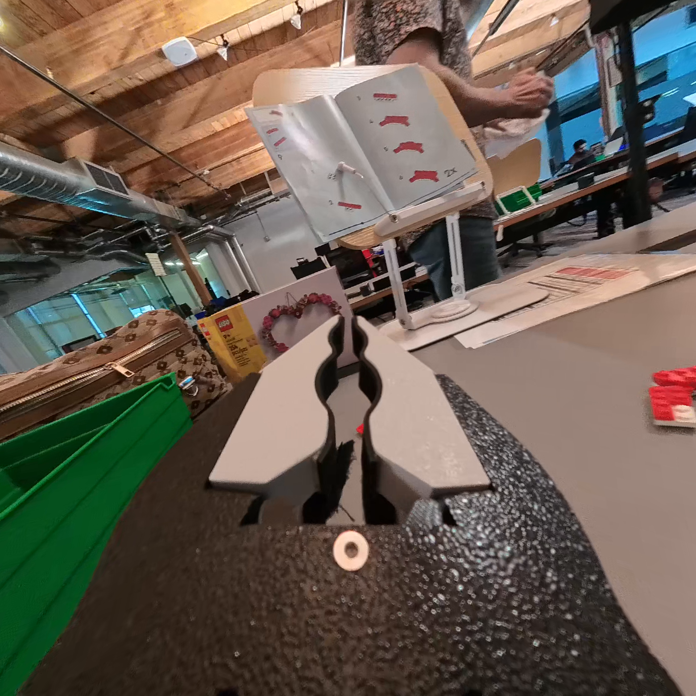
farther object (the spot at (629, 574) | the spot at (438, 212)): The spot at (438, 212)
the spot at (238, 470) depth from viewpoint: 66 millimetres
Distance (the spot at (629, 574), the spot at (438, 212)): 398 millimetres
